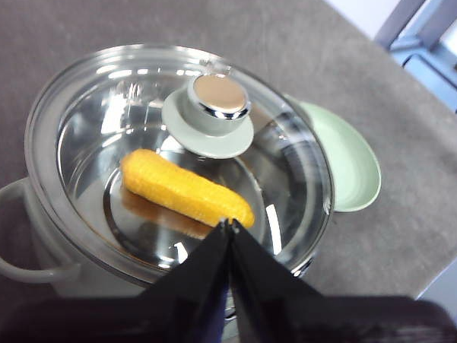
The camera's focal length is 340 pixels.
how much left or right till im lined up with the corn @ (185,188)
=> left 37 millimeters
Estimate how much forward motion is left before the fingertips draw even with the corn @ (185,188).
=> around 155 millimeters
